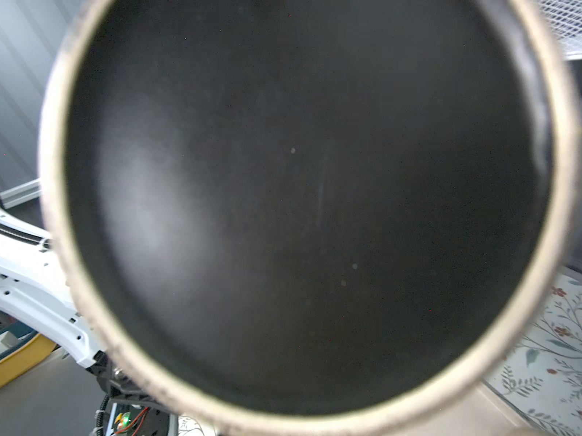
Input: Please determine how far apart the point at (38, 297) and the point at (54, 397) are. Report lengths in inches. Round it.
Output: They're about 15 inches apart.
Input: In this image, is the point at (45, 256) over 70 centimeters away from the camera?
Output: No.
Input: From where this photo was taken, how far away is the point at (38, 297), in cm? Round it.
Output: 36 centimeters from the camera.
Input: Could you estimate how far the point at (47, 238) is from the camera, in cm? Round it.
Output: Looks like 32 centimeters.
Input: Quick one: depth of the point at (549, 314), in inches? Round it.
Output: Approximately 15 inches.
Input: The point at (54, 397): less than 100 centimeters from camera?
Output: Yes.
